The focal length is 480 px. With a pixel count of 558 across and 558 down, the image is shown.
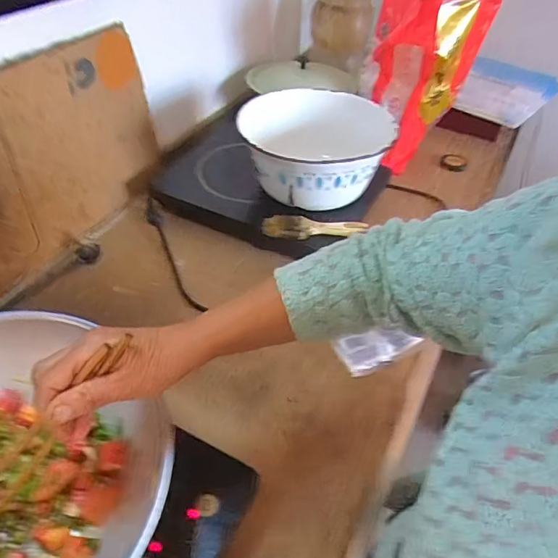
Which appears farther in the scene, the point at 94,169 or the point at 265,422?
the point at 94,169

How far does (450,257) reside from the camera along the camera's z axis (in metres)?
0.328

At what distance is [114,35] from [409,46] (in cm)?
50.6

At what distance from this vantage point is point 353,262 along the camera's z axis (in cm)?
40.6

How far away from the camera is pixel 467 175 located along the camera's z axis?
3.383 ft

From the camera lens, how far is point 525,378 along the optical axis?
257 mm

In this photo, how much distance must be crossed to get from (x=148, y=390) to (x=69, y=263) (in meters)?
0.482

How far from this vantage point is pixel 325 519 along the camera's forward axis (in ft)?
1.597

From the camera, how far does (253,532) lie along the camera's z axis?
0.474 meters

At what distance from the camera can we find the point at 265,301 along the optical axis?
40.6cm

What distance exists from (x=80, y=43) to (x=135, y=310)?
0.411m

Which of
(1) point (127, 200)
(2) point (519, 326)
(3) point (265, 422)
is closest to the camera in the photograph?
(2) point (519, 326)

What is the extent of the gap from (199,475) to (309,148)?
57.0 centimetres

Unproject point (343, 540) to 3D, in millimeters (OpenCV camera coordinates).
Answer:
(64, 261, 474)

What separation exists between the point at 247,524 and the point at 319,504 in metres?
0.077

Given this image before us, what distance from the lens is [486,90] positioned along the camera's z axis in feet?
3.730

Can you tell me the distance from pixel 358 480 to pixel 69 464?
0.296m

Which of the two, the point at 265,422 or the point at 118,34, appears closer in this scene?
the point at 265,422

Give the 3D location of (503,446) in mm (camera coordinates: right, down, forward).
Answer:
(119, 89, 253)

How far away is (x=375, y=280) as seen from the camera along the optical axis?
409 mm

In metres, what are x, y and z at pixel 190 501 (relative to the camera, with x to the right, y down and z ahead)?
(-0.083, 0.210, 0.448)

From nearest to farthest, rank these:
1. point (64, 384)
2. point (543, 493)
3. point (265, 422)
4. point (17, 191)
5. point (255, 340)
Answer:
point (543, 493), point (64, 384), point (255, 340), point (265, 422), point (17, 191)

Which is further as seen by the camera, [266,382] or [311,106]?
[311,106]
